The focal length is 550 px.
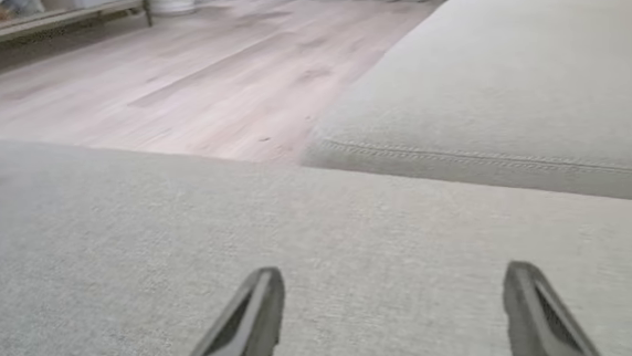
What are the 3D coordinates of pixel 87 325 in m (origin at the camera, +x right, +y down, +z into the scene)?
(-0.101, 0.066, 0.251)

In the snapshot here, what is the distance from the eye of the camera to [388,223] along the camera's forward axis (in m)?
0.314

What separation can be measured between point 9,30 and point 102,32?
0.727 metres

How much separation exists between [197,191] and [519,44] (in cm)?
55.2

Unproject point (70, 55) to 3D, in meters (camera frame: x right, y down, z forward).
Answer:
(-1.067, -0.525, 2.608)

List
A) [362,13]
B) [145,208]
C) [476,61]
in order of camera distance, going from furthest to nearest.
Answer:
[362,13], [476,61], [145,208]

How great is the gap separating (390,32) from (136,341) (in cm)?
263.6

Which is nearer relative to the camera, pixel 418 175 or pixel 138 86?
pixel 418 175

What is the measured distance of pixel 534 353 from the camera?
0.082 m

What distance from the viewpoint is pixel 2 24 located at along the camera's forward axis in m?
2.415

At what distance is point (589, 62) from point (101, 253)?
0.611m

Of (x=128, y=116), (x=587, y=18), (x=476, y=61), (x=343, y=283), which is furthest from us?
(x=128, y=116)

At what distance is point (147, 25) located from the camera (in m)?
3.188

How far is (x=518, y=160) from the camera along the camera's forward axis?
0.508 meters

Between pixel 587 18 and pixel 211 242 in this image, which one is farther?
pixel 587 18

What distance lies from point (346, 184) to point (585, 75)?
395mm

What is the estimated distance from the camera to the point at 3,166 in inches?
17.75

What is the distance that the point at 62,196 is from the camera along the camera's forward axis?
388mm

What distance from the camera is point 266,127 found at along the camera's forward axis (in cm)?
163.6

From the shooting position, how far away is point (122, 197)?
0.378m

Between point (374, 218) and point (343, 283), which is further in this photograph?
point (374, 218)

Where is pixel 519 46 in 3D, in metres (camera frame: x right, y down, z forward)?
(0.279, -0.179, 0.740)

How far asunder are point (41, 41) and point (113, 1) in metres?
0.425
